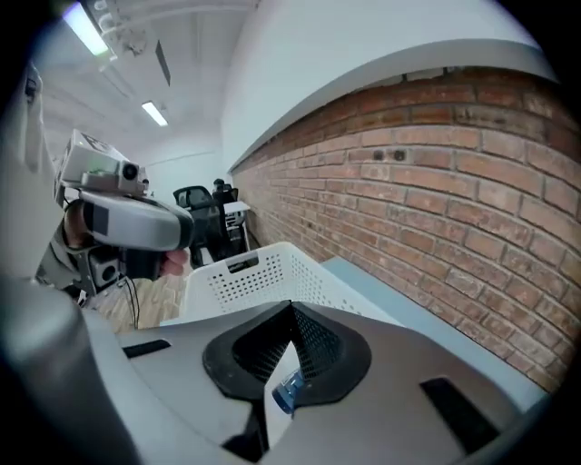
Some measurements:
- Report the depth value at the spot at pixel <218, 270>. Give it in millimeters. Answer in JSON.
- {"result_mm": 291}
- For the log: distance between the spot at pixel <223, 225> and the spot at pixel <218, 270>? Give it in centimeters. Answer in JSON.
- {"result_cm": 85.7}
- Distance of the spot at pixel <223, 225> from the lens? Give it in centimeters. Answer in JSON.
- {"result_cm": 104.6}
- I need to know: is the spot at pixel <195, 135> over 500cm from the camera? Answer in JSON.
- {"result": false}
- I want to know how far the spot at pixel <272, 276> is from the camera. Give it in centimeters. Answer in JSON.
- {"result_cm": 37.1}
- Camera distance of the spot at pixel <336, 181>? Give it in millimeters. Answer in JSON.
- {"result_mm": 555}
